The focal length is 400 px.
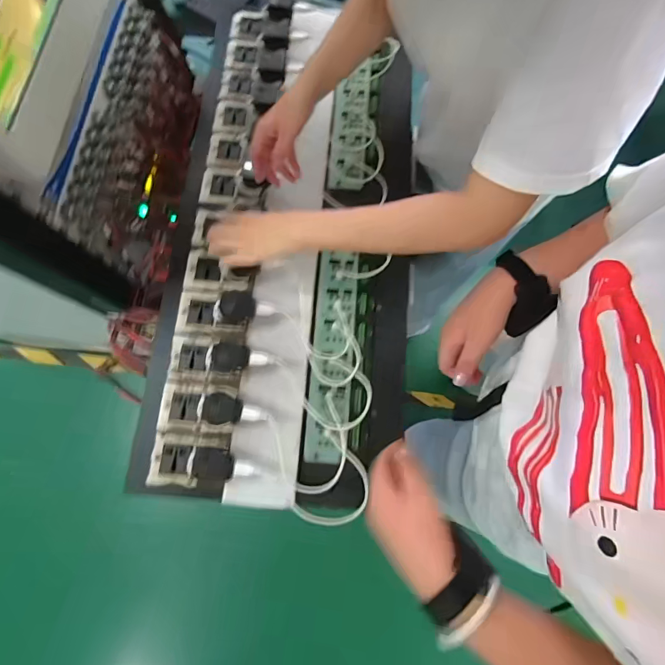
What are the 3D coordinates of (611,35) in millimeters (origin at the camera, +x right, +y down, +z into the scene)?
(186, -198, 245)

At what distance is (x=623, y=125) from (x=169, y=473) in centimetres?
64.4

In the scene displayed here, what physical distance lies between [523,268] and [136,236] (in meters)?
0.62

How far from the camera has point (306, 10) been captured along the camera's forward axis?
2.263ft

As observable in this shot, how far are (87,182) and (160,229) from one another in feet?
0.45

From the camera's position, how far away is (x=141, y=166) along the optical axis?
2.229 ft

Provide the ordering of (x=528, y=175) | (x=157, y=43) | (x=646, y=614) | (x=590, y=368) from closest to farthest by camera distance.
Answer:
(x=646, y=614)
(x=590, y=368)
(x=528, y=175)
(x=157, y=43)

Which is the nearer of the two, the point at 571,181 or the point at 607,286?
the point at 607,286

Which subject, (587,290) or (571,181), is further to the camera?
(571,181)

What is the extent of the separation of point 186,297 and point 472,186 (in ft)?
1.47

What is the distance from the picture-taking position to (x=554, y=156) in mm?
312

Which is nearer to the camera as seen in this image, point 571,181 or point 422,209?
point 571,181

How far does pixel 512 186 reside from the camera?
345 mm

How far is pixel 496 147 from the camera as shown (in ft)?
1.07

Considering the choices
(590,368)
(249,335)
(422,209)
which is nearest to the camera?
(590,368)

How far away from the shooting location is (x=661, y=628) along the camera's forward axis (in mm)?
204

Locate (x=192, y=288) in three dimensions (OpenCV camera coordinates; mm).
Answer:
(-219, -72, 627)

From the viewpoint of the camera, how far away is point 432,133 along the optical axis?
568mm

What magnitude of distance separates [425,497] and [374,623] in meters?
1.86

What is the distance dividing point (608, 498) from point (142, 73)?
2.934 feet

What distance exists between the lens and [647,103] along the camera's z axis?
303 millimetres

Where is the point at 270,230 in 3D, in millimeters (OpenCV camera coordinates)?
(-74, -125, 471)

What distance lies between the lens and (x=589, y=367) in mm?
275
